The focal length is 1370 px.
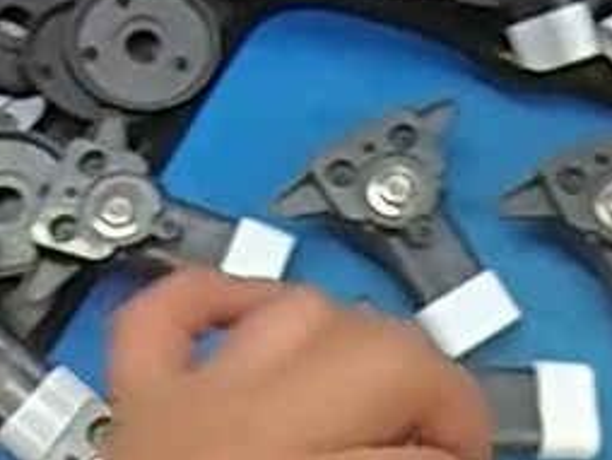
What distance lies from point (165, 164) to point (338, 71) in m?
0.059

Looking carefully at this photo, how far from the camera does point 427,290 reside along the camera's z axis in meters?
0.369

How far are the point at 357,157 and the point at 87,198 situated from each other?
7.3 centimetres

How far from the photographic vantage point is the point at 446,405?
0.269 metres

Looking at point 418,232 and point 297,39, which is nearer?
point 418,232

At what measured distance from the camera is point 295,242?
37.5 centimetres

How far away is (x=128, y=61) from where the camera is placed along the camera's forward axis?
1.325ft

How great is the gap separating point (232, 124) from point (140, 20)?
0.041 m

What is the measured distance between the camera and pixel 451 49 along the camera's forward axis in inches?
15.91

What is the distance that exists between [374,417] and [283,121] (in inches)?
6.36

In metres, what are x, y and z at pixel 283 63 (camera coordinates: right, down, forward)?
(-0.007, -0.049, 0.406)

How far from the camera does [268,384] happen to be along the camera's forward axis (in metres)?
0.264

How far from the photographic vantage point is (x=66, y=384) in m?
0.360

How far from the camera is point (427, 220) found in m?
0.364

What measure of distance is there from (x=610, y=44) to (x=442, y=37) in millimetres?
49

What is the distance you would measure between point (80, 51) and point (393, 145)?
0.099 meters

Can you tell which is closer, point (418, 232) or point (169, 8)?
point (418, 232)

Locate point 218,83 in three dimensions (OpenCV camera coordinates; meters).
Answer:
(-0.026, -0.043, 0.404)

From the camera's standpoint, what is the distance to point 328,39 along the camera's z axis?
0.405 m

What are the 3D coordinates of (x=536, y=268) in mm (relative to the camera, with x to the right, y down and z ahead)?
(64, 11, 382)
